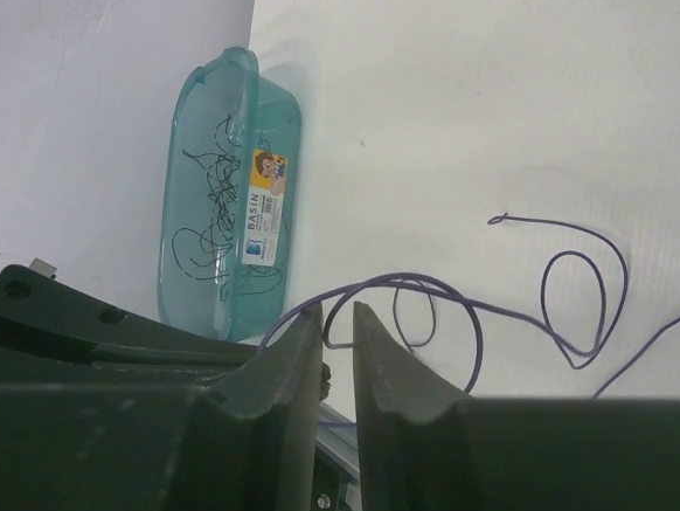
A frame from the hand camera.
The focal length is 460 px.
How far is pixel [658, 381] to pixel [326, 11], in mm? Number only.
496

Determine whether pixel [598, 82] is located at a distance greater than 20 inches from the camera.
nope

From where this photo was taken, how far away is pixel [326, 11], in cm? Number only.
53.7

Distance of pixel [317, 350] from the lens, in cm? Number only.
11.4

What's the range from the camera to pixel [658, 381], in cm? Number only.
25.3

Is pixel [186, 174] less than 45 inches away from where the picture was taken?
yep

